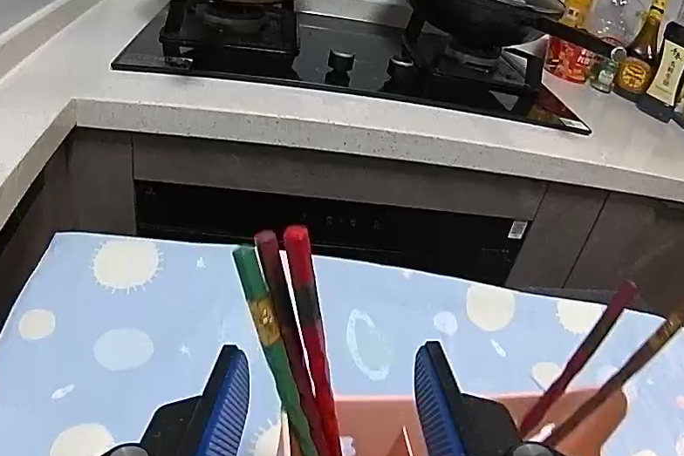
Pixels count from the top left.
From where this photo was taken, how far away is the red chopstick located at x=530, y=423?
about 24.0 cm
